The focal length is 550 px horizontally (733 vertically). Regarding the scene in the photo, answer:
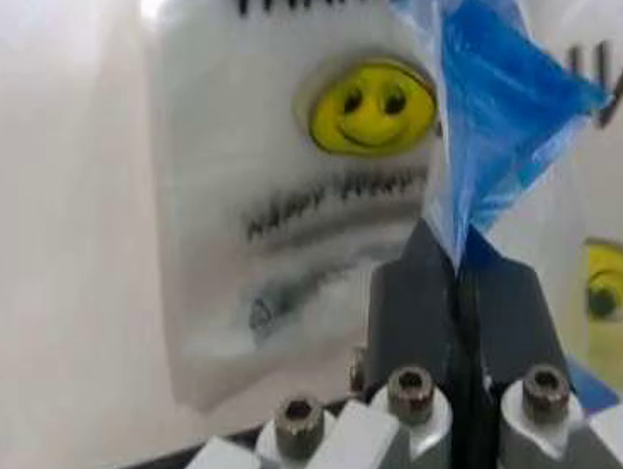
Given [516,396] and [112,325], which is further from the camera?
[112,325]

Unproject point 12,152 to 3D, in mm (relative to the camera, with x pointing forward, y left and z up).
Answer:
(409, 201, 42)

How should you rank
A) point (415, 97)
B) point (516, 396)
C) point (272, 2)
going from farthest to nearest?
1. point (415, 97)
2. point (272, 2)
3. point (516, 396)

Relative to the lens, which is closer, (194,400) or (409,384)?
(409,384)

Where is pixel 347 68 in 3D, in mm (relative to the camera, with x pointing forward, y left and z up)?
(414, -28, 93)

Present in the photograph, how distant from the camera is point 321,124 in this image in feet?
1.405

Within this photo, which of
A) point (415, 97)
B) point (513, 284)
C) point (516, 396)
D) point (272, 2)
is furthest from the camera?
point (415, 97)

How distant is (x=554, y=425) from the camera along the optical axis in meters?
0.082

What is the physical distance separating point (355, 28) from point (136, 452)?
0.391 meters

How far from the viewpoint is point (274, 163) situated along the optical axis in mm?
422

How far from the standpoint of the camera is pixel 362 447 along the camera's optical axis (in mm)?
76

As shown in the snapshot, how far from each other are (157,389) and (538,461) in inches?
20.09

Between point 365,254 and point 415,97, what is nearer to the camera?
point 415,97

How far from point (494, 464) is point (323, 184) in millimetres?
369

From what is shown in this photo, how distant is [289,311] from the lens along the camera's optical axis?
0.486 metres

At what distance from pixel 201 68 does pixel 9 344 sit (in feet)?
0.839

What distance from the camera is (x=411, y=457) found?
0.084 m

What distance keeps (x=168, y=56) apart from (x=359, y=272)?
23.1 centimetres

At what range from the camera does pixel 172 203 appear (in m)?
0.387

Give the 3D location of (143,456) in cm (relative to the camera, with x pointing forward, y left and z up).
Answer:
(58.7, 16.7, -16.9)

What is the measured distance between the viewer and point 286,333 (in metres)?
0.488

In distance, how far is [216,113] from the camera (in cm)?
37.8

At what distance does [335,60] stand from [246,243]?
125mm
